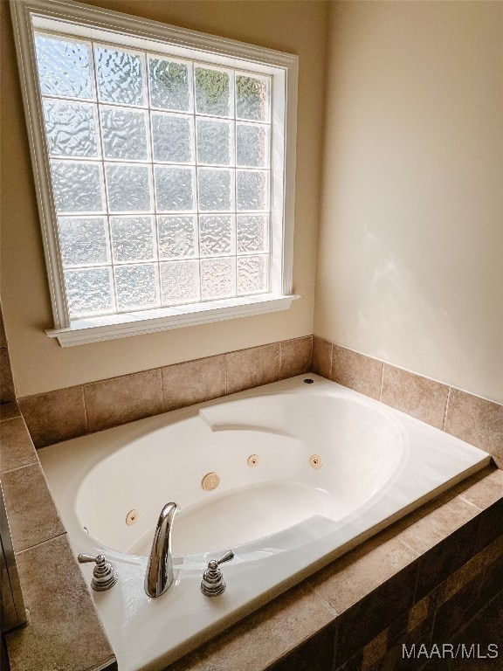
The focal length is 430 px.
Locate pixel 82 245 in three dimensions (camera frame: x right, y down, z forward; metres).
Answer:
(-0.71, -0.38, 1.80)

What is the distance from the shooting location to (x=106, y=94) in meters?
1.73

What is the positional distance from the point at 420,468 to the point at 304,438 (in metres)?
0.75

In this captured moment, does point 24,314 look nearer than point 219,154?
Yes

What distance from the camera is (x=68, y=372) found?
180cm

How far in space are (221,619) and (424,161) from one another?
177 centimetres

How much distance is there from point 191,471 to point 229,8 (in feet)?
6.77

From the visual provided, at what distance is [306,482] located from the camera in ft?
7.39

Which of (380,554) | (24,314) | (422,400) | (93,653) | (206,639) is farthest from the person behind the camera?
(422,400)

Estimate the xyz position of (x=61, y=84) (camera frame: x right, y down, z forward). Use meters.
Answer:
(-0.72, -0.95, 1.63)

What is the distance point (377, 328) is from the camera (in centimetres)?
213

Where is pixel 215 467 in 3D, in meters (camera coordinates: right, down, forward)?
(-0.18, 0.66, 2.14)

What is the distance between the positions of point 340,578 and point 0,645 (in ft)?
2.63

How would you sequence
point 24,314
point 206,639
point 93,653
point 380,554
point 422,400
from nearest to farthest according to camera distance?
point 93,653 < point 206,639 < point 380,554 < point 24,314 < point 422,400

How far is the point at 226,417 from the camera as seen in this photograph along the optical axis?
7.09 feet

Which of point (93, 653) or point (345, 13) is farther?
point (345, 13)

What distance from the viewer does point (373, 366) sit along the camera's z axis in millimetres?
2176

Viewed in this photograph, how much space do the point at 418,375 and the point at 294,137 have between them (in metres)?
1.31

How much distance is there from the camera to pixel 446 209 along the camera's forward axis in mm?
1721

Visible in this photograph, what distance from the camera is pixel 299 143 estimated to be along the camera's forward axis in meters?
2.19

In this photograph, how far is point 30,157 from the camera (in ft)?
5.04

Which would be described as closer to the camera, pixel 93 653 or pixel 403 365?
pixel 93 653

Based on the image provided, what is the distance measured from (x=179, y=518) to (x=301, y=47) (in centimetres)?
231
